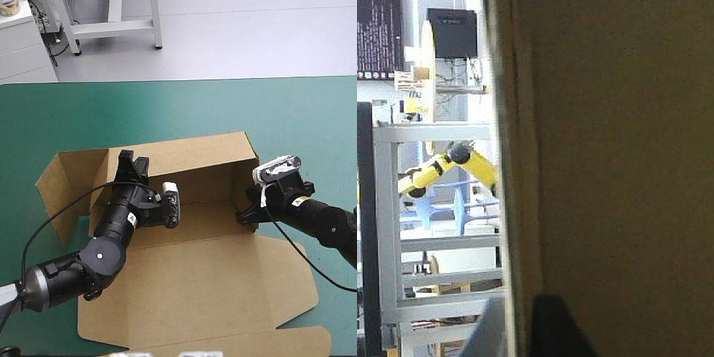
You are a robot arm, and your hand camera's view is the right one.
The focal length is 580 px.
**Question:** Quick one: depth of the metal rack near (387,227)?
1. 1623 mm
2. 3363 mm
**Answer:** 1. 1623 mm

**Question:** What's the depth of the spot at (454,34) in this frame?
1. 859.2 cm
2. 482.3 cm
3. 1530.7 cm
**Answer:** 2. 482.3 cm

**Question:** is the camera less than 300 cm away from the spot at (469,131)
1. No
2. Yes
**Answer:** 2. Yes

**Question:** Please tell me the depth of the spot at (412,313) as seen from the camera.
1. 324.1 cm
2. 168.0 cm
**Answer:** 2. 168.0 cm

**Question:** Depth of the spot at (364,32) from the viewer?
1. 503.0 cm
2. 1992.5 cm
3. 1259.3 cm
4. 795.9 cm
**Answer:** 1. 503.0 cm

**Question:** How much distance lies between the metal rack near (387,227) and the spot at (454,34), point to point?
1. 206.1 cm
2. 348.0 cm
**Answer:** 2. 348.0 cm

